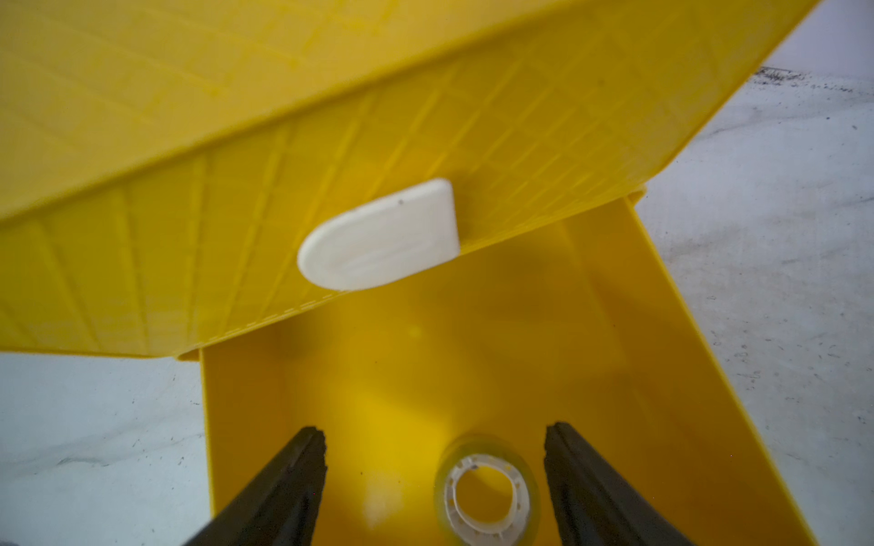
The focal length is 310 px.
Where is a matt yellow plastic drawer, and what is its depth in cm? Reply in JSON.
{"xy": [432, 359], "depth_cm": 16.7}
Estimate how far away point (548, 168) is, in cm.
7.9
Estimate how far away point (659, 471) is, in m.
0.142
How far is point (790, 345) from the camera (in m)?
0.219
